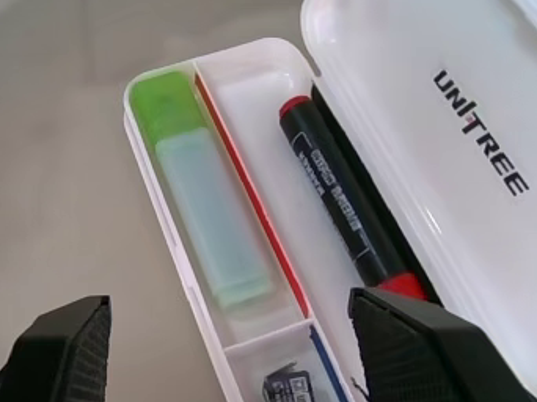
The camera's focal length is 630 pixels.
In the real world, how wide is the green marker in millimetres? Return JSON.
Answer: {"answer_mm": 27}
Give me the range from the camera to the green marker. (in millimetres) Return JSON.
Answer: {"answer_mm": 286}
